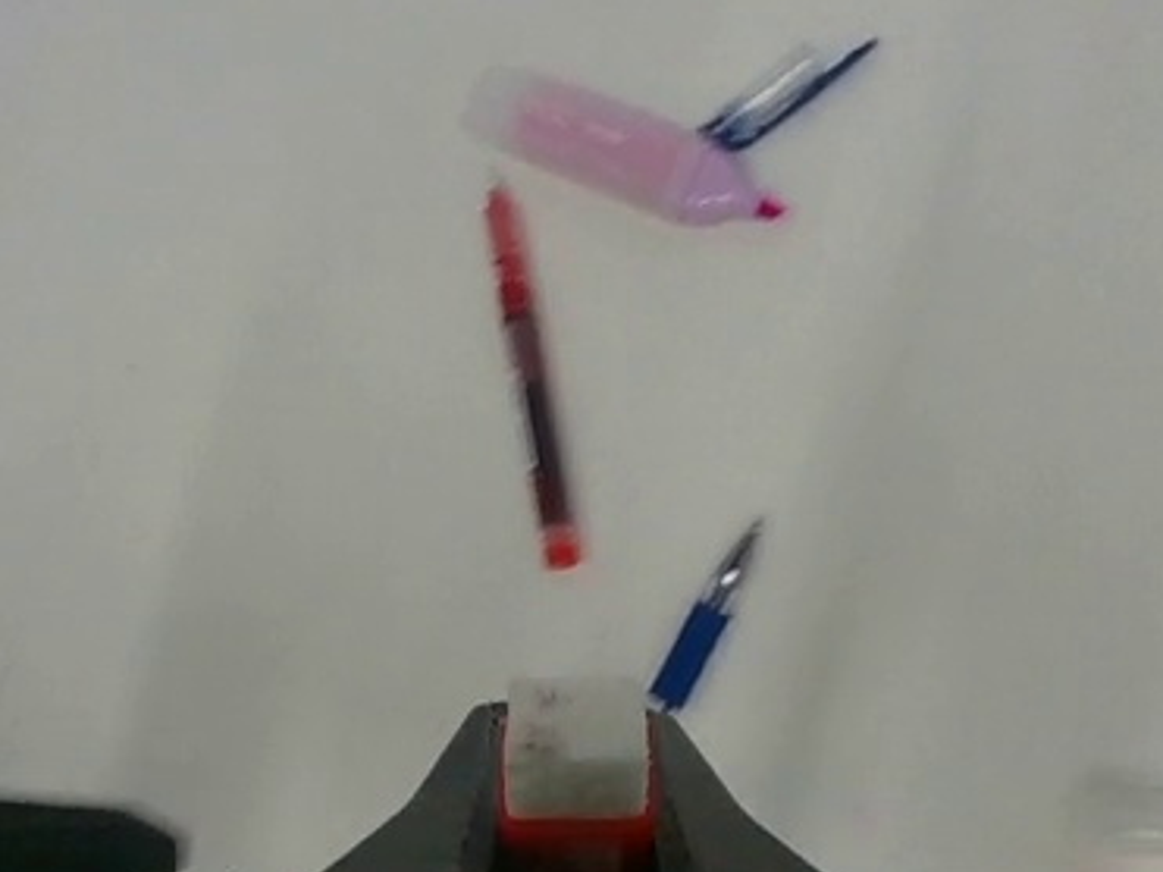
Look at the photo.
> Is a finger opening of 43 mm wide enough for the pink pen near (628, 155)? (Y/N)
Y
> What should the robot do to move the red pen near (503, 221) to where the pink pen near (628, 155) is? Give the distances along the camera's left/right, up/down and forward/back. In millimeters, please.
right: 36 mm, up: 13 mm and back: 19 mm
